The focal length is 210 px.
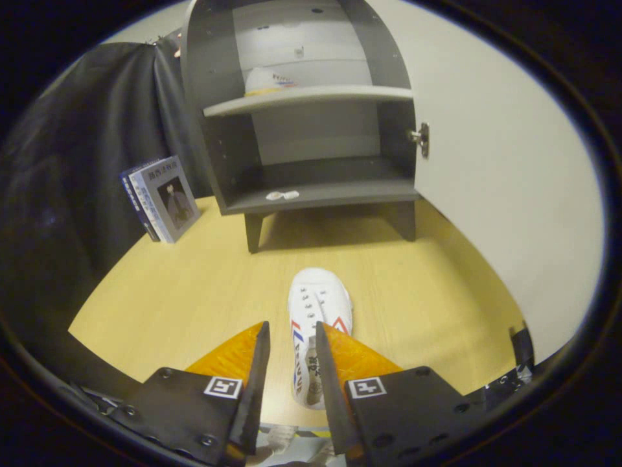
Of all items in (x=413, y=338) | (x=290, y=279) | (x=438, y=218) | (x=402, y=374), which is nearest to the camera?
(x=402, y=374)

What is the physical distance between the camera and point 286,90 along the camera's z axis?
0.24 metres

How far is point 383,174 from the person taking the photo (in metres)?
0.41

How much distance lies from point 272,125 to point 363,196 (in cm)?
36.8

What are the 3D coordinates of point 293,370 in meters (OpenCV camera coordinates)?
(-0.020, 0.203, 0.220)

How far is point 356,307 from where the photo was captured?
30.1 centimetres

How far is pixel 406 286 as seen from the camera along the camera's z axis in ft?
1.04

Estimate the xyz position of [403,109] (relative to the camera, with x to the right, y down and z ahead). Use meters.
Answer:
(0.181, -0.273, 0.313)

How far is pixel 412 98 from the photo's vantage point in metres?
0.24

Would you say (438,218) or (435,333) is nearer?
(435,333)

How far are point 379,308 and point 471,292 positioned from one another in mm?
177

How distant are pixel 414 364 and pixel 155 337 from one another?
42.1 centimetres

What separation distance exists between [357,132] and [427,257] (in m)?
0.41

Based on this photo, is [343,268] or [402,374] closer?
[402,374]

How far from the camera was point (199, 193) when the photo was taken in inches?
30.31

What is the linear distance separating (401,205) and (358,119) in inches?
12.38

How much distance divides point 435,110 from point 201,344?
52.4 centimetres

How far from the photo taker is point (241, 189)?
1.329ft

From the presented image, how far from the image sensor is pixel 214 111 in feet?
0.81

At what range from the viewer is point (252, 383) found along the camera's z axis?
66 mm

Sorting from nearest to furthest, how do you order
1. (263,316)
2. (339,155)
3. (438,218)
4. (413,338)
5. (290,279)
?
(413,338) < (263,316) < (290,279) < (438,218) < (339,155)

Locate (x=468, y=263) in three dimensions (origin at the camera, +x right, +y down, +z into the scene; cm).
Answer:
(31.6, 6.2, 33.4)

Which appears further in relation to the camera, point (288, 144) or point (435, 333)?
point (288, 144)
